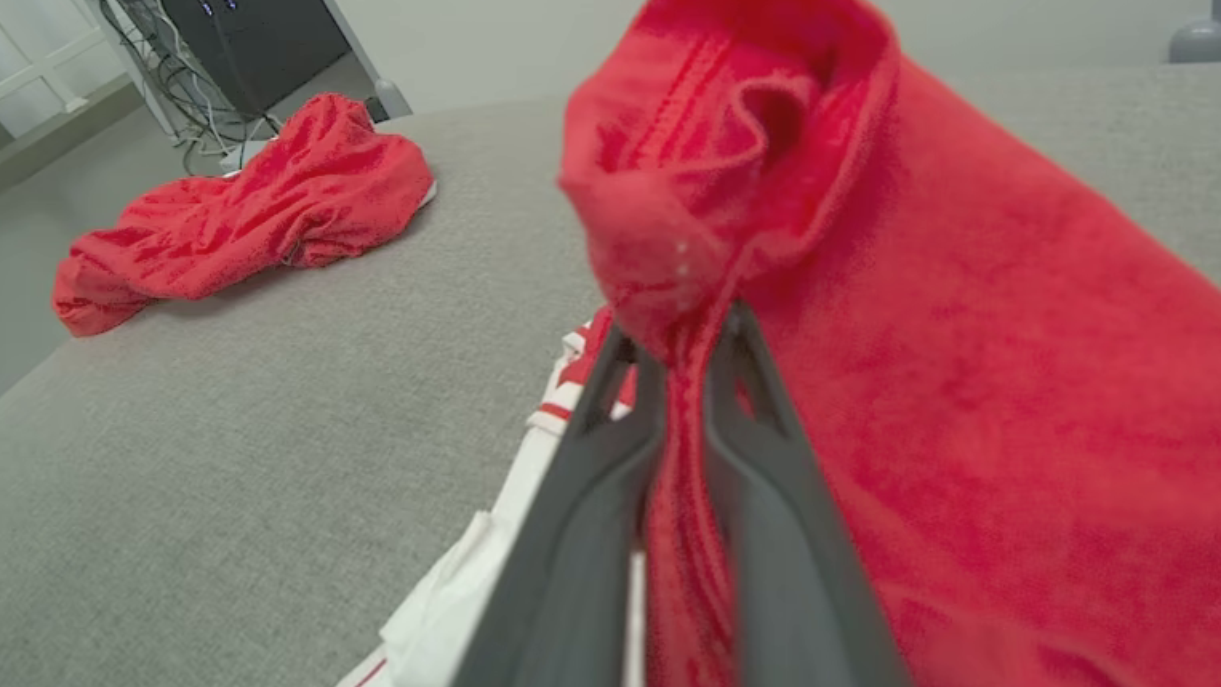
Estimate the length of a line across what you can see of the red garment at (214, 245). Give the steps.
Real span ≈ 23.0 cm
Edges: (69, 329), (406, 137)
Apparent span = √((406 − 69)² + (329 − 137)²) = 388 px
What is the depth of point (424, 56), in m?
1.01
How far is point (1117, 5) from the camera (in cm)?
55.6
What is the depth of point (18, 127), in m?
2.50
